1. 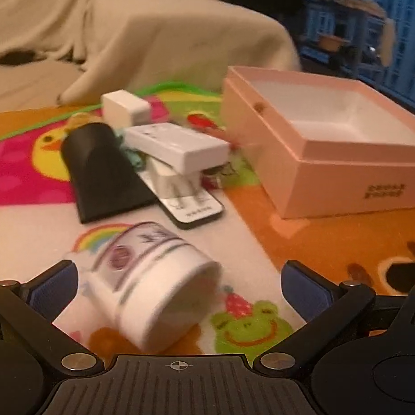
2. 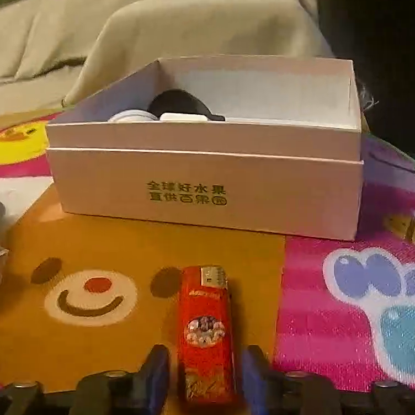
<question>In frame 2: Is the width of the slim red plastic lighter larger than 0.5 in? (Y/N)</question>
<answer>Y</answer>
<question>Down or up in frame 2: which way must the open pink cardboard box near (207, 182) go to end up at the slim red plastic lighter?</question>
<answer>down</answer>
